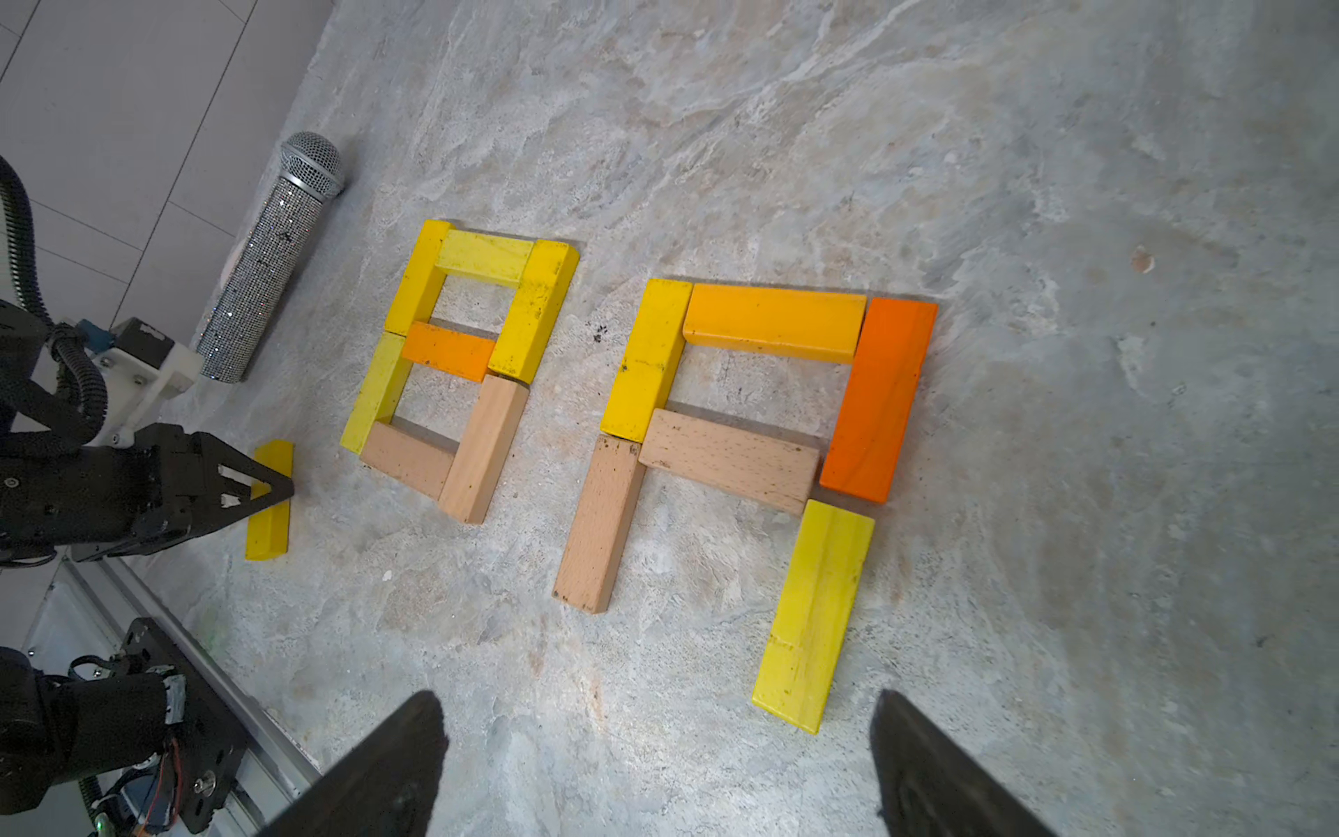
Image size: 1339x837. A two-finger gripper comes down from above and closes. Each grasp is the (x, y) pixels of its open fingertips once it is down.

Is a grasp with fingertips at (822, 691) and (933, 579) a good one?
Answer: No

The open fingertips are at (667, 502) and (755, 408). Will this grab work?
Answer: Yes

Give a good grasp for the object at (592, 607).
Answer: [[692, 394], [762, 538]]

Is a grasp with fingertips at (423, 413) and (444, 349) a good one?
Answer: No

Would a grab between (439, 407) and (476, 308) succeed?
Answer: Yes

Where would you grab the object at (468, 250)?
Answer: [[434, 402], [481, 310]]

